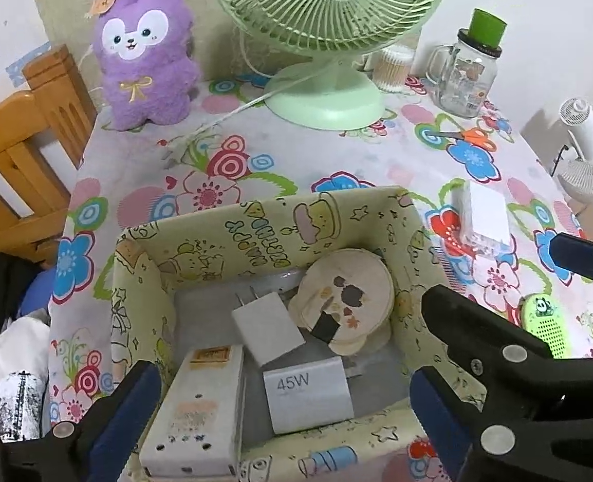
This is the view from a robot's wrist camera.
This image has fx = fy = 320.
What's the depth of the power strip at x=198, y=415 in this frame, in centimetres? 13.6 cm.
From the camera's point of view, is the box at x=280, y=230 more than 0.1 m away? Yes.
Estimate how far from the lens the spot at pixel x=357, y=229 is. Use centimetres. 23.3 cm.
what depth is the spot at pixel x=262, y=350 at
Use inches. 8.2 in.
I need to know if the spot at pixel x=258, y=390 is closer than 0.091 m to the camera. No.
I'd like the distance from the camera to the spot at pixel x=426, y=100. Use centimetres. 46.0 cm.
